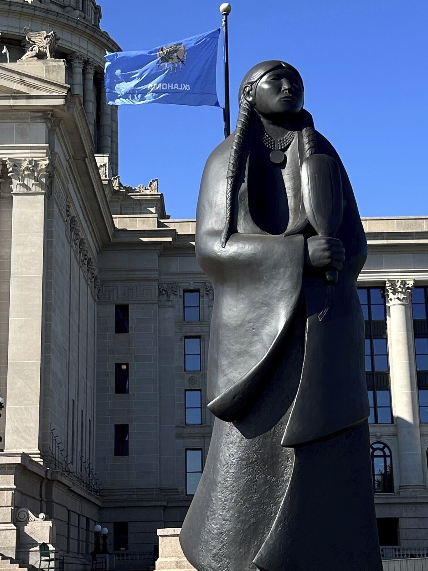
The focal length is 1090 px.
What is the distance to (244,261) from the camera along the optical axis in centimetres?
844

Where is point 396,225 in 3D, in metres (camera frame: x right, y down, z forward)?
(10.99, -3.61, 65.16)

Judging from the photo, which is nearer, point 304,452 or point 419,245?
point 304,452

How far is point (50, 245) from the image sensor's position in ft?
143

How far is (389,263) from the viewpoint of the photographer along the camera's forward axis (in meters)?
64.6

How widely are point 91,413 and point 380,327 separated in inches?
696

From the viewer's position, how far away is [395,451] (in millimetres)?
62564

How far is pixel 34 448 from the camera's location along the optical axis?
1606 inches

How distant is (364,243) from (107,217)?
175ft

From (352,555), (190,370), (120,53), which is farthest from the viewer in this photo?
(190,370)

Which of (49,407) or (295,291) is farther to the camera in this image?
(49,407)

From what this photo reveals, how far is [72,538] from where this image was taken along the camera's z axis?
48042 millimetres

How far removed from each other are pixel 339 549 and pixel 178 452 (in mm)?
55174

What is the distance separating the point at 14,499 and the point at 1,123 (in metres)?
15.5

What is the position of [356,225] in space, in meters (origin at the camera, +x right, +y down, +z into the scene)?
(1.18, -0.49, 8.97)

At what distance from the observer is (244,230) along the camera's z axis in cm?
867

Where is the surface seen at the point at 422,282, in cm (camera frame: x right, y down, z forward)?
(1239, -20, 6462)

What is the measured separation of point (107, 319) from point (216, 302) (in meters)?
55.5

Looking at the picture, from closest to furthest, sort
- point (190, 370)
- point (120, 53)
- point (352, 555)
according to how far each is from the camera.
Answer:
point (352, 555) → point (120, 53) → point (190, 370)

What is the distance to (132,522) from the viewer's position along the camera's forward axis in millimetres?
59720

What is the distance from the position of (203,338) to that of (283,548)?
56.2 m

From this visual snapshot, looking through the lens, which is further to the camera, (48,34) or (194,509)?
(48,34)

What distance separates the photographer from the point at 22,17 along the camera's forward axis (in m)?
78.9
